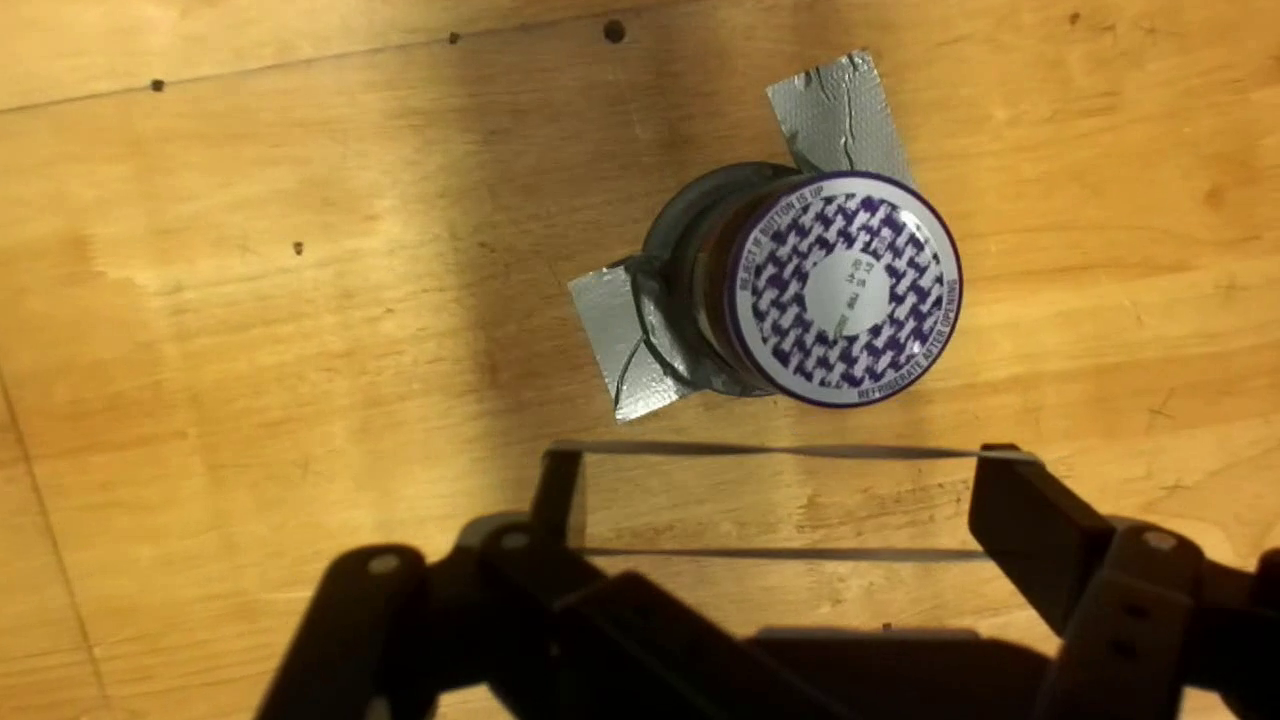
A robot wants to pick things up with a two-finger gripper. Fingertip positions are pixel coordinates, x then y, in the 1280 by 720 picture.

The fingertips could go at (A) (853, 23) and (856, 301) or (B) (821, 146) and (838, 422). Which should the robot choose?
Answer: B

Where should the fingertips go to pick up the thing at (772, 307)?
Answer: [[789, 423], [834, 148]]

